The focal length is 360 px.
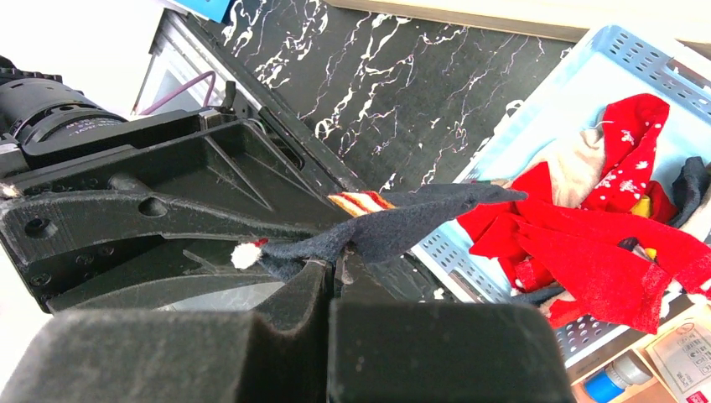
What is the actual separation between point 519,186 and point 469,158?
0.08m

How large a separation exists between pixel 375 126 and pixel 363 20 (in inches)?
5.73

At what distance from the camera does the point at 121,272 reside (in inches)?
5.96

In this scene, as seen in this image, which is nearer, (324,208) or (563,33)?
(324,208)

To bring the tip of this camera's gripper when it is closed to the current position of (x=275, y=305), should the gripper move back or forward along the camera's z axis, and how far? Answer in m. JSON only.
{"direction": "back", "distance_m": 0.069}

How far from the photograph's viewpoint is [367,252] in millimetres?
147

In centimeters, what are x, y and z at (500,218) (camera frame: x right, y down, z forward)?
(16.0, 1.5, 40.3)

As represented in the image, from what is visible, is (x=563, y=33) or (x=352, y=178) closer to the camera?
(x=563, y=33)

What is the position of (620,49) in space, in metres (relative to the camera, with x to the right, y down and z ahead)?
(0.252, -0.149, 0.344)

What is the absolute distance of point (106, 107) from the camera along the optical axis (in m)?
0.72

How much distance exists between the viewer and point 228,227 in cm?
14.1

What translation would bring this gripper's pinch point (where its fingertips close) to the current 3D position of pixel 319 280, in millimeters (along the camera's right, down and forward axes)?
(-2, 2, -53)

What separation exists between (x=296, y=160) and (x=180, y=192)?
44.2 centimetres

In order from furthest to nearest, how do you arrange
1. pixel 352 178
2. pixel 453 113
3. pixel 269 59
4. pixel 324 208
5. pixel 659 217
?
pixel 269 59 → pixel 352 178 → pixel 453 113 → pixel 659 217 → pixel 324 208

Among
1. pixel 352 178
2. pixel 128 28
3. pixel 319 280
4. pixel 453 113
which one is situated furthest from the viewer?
pixel 128 28

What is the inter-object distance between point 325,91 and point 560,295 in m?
0.41

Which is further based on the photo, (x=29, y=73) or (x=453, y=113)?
(x=453, y=113)

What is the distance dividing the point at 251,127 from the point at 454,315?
16.2 centimetres

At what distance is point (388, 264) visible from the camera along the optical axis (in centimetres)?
53.7

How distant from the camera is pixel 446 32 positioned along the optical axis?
0.45 m

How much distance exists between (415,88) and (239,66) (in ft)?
1.05

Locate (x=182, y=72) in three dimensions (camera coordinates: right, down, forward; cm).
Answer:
(-33.0, -25.2, 68.6)

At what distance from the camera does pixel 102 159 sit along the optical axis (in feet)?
0.44

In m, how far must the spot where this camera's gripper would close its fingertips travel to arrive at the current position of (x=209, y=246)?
0.06

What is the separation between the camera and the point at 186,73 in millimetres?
681

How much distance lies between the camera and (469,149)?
1.503 ft

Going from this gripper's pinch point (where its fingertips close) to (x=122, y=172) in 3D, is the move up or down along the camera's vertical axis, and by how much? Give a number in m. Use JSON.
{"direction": "up", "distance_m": 0.030}
